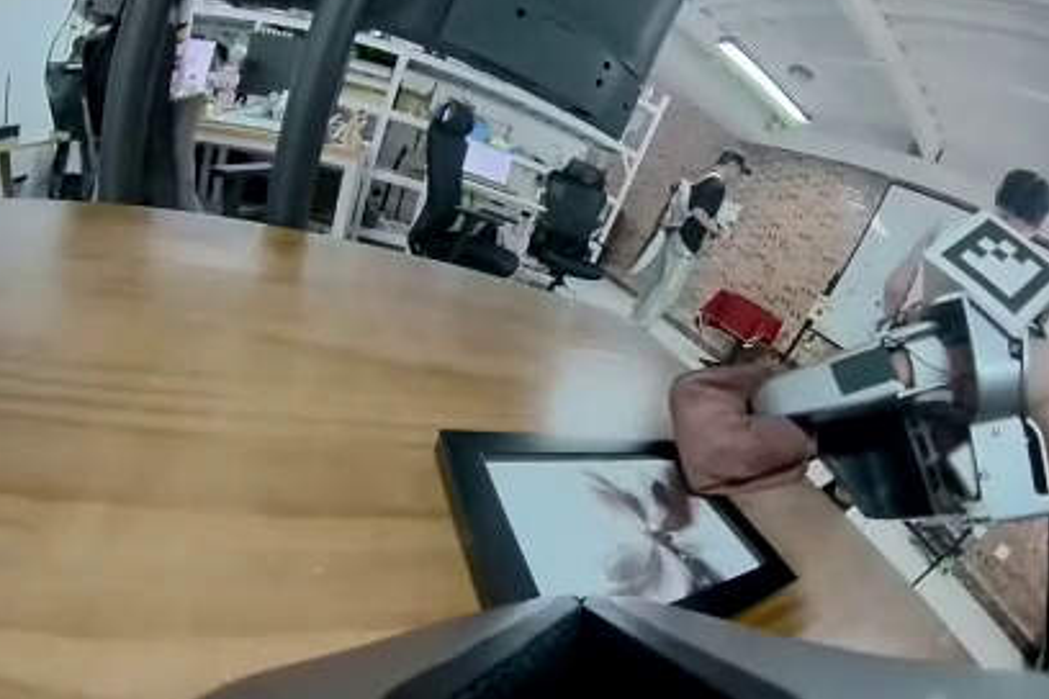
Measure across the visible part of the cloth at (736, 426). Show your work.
True size ≈ 6.2 cm
Edges: (674, 440), (782, 417)
Apparent size = √((782 - 674)² + (440 - 417)²) = 110 px
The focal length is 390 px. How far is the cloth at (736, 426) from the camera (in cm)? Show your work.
Distance = focal length × true size / apparent size = 390 × 6.2 / 110 = 22.0 cm
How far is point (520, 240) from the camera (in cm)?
261.1
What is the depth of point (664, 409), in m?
0.318
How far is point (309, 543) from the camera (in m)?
0.112
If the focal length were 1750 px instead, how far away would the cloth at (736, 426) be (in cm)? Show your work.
Distance = focal length × true size / apparent size = 1750 × 6.2 / 110 = 98.6 cm
